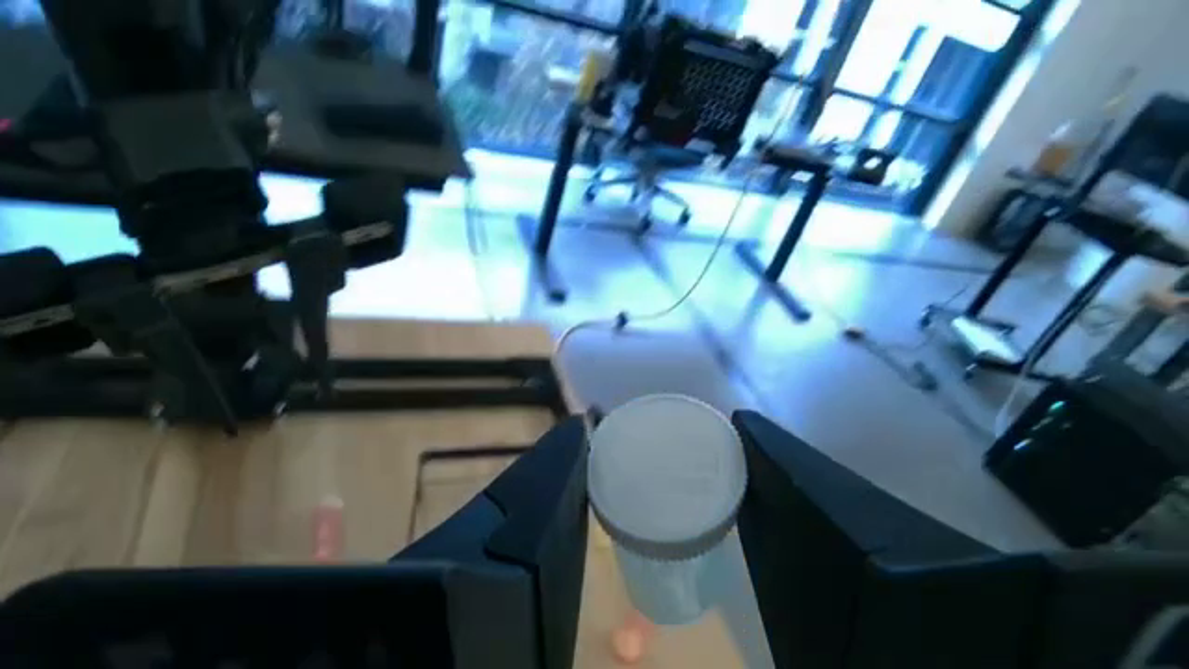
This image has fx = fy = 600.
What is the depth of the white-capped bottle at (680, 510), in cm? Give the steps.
Actual size ≈ 2.2 cm
Opposite edges: (593, 510), (738, 510)
Apparent size = 738 − 593 = 145 px
Distance = focal length × actual size / apparent size = 600 × 2.2 / 145 = 9.1 cm
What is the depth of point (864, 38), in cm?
428.6
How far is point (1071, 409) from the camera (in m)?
2.307
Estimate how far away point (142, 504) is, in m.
0.524
